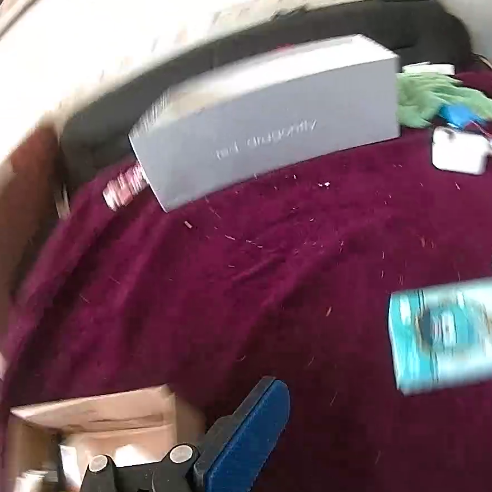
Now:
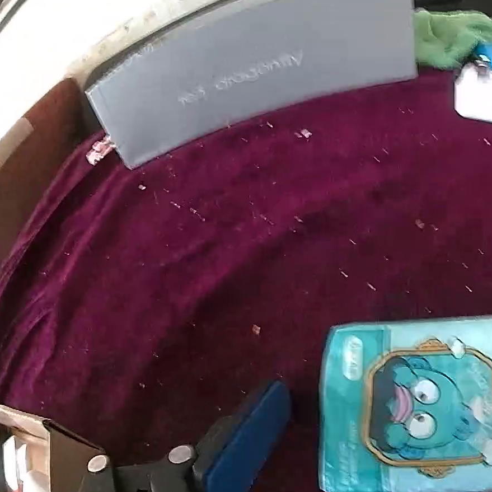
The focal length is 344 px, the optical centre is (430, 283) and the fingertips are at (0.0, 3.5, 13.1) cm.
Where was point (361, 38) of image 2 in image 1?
[359, 110]
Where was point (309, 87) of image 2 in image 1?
[319, 146]
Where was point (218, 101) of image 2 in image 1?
[247, 157]
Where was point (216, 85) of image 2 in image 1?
[247, 144]
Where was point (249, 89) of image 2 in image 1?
[273, 148]
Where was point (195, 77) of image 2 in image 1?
[229, 137]
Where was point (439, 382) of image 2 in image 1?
[454, 316]
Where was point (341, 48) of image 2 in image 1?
[344, 117]
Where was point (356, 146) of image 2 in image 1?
[368, 193]
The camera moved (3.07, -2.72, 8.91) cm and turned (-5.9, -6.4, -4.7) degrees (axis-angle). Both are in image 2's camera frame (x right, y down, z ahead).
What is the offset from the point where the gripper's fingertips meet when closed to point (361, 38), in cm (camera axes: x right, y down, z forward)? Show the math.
Same point in image 1: (359, 110)
Lens distortion: too large to triangulate
Estimated depth ≈ 20.4 cm
Right of the camera ≈ -5.1 cm
Down from the camera ≈ -18.1 cm
From the fingertips = (right, down, depth) − fingertips = (-5.1, -18.1, 20.4) − (0.0, 3.5, 13.1) = (-5.1, -21.6, 7.3) cm
Between the fingers? no
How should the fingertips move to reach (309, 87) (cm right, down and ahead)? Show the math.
Same point in image 1: (319, 146)
Lens distortion: too large to triangulate
Estimated depth ≈ 22.4 cm
Right of the camera ≈ -9.4 cm
Down from the camera ≈ -15.3 cm
From the fingertips = (right, down, depth) − fingertips = (-9.4, -15.3, 22.4) − (0.0, 3.5, 13.1) = (-9.4, -18.8, 9.3) cm
Between the fingers? no
